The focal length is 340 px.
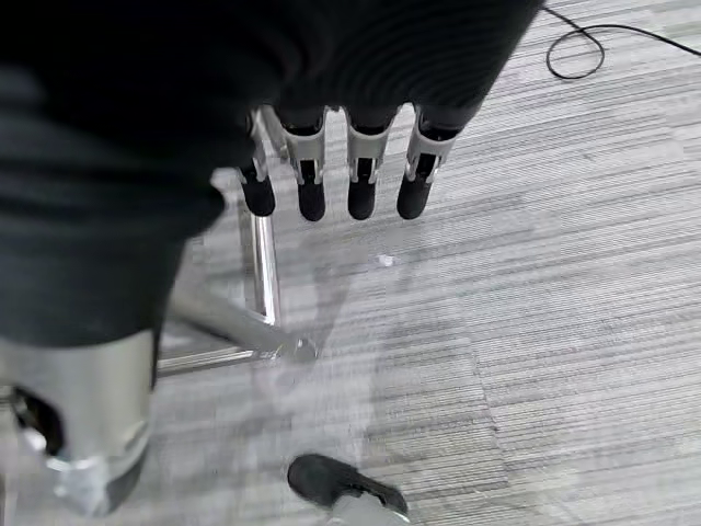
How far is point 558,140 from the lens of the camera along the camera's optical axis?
0.630 meters

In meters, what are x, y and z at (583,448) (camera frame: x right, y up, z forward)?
(0.367, -0.249, 0.510)

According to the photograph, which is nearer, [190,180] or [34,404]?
[190,180]

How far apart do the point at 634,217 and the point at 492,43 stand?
27.83 inches

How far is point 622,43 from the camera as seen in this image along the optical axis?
0.675 meters

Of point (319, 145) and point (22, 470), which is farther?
point (22, 470)

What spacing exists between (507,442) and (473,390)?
0.277 feet

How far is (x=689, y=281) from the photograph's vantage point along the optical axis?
0.554 meters

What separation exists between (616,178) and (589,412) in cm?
39.9

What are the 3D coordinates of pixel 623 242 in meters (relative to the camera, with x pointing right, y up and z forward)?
(0.484, 0.062, 0.578)

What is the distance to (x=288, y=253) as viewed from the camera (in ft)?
2.030

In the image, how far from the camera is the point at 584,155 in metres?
0.617

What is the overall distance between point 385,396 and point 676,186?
61.8 centimetres

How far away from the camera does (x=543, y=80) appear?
26.38 inches

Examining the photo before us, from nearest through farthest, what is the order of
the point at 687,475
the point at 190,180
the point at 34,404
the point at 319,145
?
the point at 190,180, the point at 34,404, the point at 319,145, the point at 687,475

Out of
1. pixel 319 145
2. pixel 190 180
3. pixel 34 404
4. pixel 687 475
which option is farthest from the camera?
pixel 687 475

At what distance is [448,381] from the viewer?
543mm

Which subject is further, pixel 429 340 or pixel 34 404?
pixel 429 340

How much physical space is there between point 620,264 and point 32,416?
2.404ft

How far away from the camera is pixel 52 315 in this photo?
6.9 centimetres

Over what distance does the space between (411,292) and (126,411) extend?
517 millimetres

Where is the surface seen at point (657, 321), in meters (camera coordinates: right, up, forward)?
(0.511, -0.066, 0.544)

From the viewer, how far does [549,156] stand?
62.3 cm
